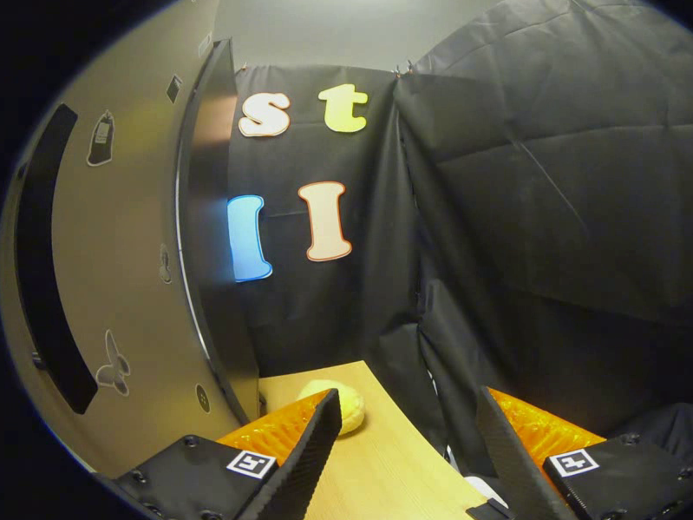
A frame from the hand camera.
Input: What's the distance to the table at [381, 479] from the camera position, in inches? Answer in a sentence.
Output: The depth of the table at [381, 479] is 13.8 inches.
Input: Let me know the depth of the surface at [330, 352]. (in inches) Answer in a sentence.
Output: The z-distance from the camera to the surface at [330, 352] is 38.9 inches.
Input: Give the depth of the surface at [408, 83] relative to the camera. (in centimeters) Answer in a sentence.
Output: The depth of the surface at [408, 83] is 86.7 centimeters.
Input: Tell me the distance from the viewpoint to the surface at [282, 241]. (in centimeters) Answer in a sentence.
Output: Seen from the camera, the surface at [282, 241] lies at a depth of 92.4 centimeters.
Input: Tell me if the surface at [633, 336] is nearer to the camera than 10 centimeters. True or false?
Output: False.
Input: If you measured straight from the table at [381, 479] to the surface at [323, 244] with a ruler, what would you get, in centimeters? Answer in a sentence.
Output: Measured point to point, the table at [381, 479] and the surface at [323, 244] are 80.6 centimeters apart.
